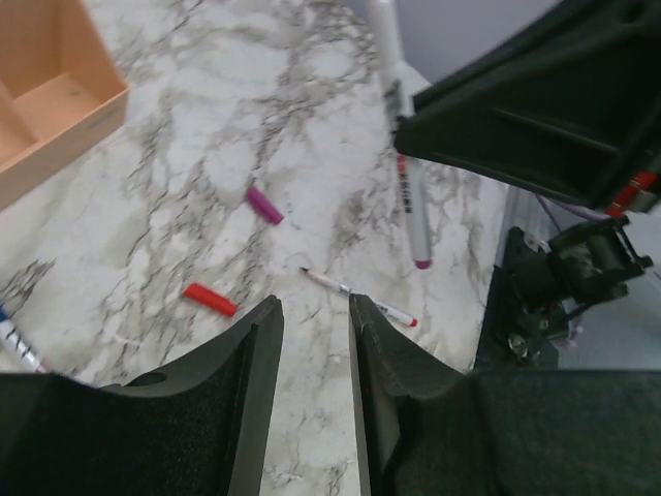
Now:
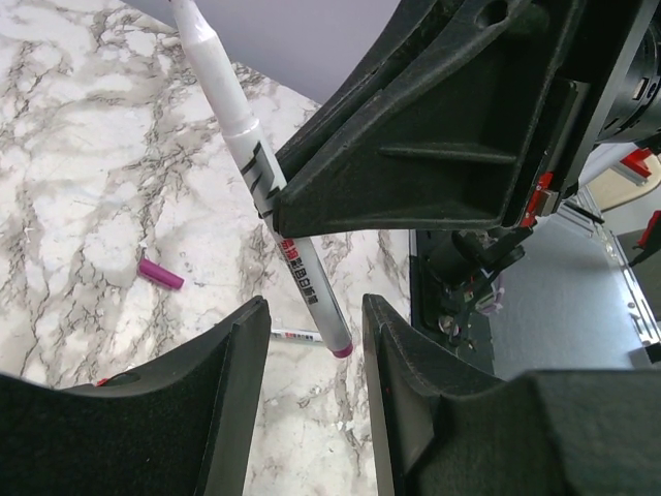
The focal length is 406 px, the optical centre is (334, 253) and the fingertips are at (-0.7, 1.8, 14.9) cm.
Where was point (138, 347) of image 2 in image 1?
[230, 266]
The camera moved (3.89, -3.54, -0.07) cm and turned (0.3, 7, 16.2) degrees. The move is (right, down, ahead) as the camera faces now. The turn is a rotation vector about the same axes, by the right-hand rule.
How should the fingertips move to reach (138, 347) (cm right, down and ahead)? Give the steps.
Match in image 1: (230, 266)
Lens distortion: small
Without the rotation = (230, 266) rotated by (-0.3, -7, -16.2) degrees = (184, 305)
Shift in x = 184 − 138 = 46 px
Pixels from centre = 184 − 334 = -150 px
Depth = (focal length × move right − pixels from centre × move ahead) ÷ shift = (406 × 3.89 − (-150) × (-0.07)) ÷ 46 = (1579.34 − 10.5) ÷ 46 = 1568.84 ÷ 46 = 34.1 cm
Right of the camera ≈ -16.6 cm
Down from the camera ≈ 8.0 cm
Offset = (right, down, depth) − fingertips = (-16.6, 8.0, 34.1) − (-0.7, 1.8, 14.9) = (-15.9, 6.2, 19.2) cm
Is that point where the fingertips would close? no
